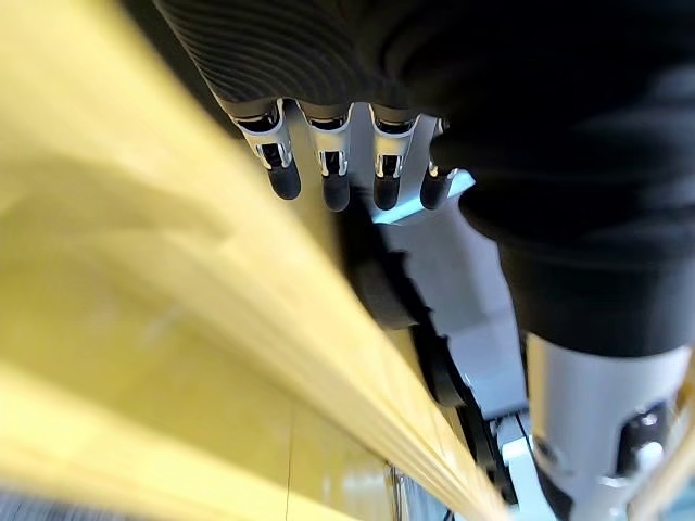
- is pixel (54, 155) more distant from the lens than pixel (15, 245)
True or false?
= false
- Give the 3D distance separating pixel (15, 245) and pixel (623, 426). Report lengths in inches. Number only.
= 10.7
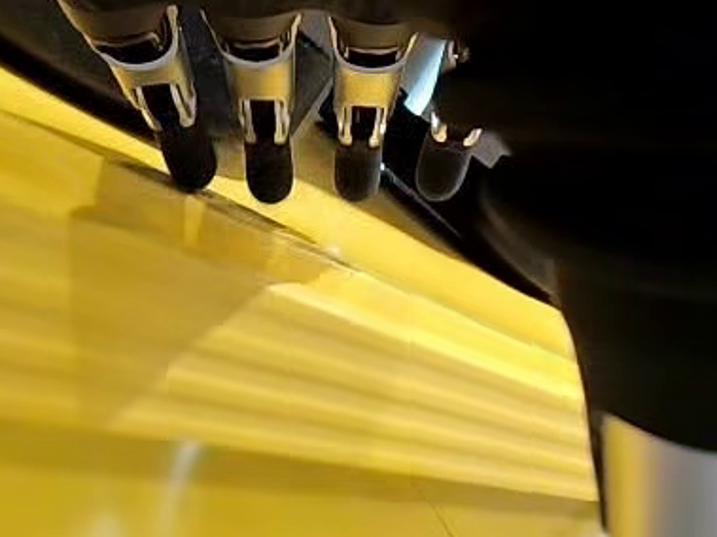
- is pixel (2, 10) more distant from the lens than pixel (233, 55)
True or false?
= true
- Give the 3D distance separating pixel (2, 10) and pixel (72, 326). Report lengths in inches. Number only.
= 4.6
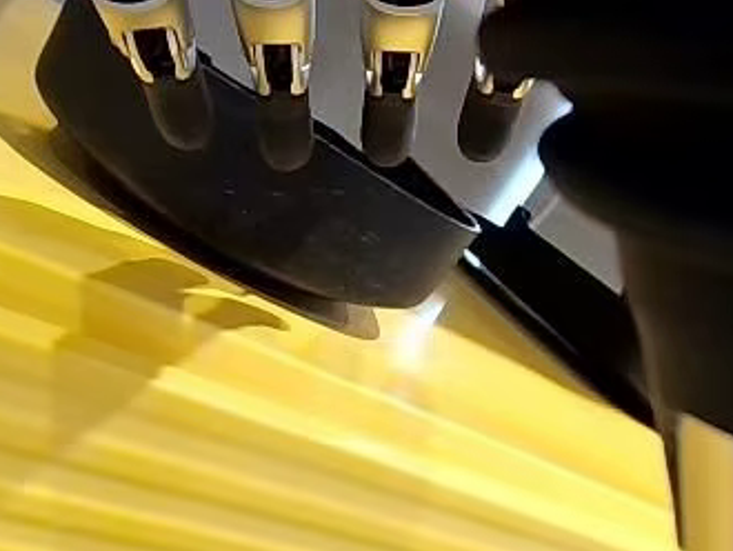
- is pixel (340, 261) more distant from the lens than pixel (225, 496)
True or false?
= true
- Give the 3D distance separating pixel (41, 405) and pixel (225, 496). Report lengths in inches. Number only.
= 1.8
